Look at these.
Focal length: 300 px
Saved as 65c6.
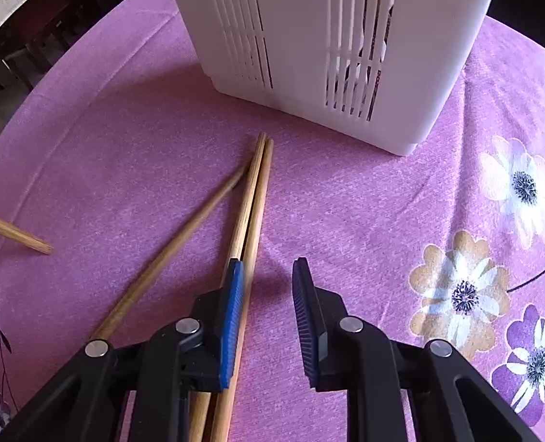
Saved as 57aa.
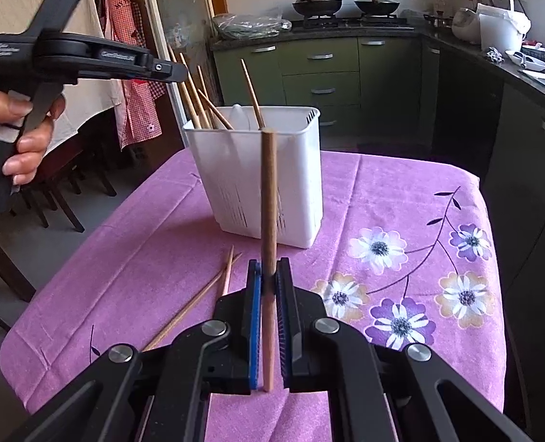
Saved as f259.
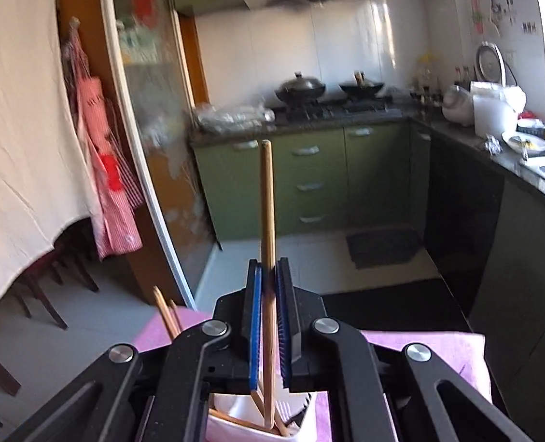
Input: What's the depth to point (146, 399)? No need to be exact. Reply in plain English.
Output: Maybe 7 cm.
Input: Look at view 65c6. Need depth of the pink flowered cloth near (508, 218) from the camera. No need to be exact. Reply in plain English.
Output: Its depth is about 13 cm.
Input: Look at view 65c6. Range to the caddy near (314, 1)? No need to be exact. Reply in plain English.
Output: 8 cm, roughly.
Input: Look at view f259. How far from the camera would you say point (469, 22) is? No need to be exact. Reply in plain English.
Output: I'd estimate 121 cm.
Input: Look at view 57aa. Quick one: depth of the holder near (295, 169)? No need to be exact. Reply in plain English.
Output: It's 28 cm away.
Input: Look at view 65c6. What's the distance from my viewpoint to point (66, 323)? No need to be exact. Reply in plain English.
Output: Approximately 14 cm.
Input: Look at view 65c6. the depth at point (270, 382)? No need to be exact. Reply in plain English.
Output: Estimated at 12 cm.
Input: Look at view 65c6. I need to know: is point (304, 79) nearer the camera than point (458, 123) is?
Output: yes
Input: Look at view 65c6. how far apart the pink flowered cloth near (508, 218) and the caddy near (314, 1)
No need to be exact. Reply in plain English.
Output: Roughly 15 cm in a straight line.
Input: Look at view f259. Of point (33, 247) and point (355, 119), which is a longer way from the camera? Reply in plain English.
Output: It's point (355, 119).
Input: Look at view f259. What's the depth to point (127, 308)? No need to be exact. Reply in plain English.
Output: The depth is 160 cm.
